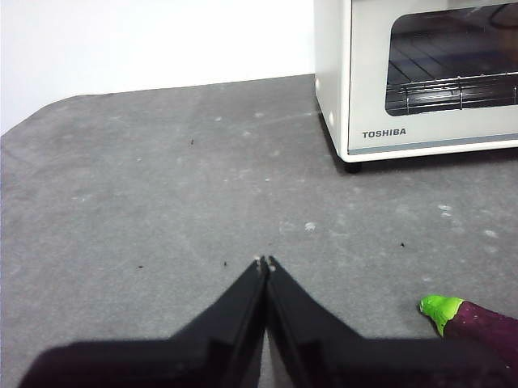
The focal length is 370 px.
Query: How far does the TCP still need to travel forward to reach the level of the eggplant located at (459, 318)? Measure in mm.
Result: About 71 mm.
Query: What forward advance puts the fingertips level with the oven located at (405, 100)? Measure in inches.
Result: About 9.6 in.
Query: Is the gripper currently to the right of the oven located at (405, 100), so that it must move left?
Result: No.
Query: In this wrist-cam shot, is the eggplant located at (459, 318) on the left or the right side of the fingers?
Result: Right.
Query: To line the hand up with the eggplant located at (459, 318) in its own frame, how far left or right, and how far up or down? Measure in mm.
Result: 112 mm to the right / 72 mm down.
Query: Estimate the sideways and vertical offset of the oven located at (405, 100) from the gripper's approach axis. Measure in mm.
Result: 128 mm to the right / 33 mm up.
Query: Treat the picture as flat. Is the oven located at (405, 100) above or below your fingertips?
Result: Above.
